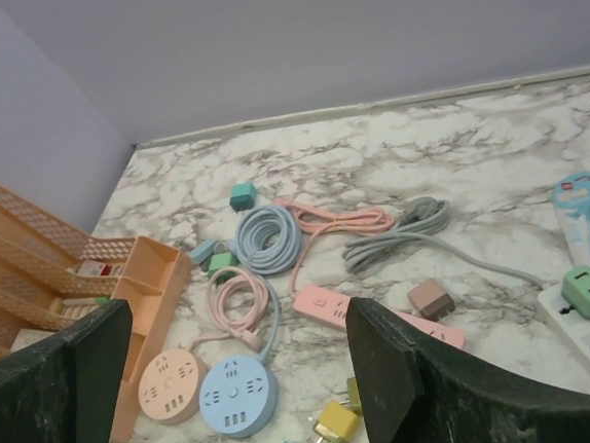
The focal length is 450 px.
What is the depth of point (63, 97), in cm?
100.9
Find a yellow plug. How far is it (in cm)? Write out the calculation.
Position in the image: (337, 426)
Edges: (317, 420), (350, 442)
Apparent size = √((350 - 317)² + (442 - 420)²) = 40 px
True size ≈ 4.4 cm
Distance from the camera = focal length × true size / apparent size = 450 × 4.4 / 40 = 49.5 cm
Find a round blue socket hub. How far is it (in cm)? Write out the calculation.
Position in the image: (240, 384)
Edges: (209, 425), (266, 369)
Apparent size = √((266 - 209)² + (425 - 369)²) = 80 px
True size ≈ 10.7 cm
Distance from the camera = focal length × true size / apparent size = 450 × 10.7 / 80 = 60.2 cm
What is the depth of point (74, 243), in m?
0.880
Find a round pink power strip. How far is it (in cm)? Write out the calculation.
Position in the image: (176, 370)
Edges: (163, 422), (179, 349)
Apparent size = √((179 - 163)² + (422 - 349)²) = 75 px
True size ≈ 10.7 cm
Distance from the camera = focal length × true size / apparent size = 450 × 10.7 / 75 = 64.2 cm
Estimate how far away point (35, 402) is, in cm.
8.2
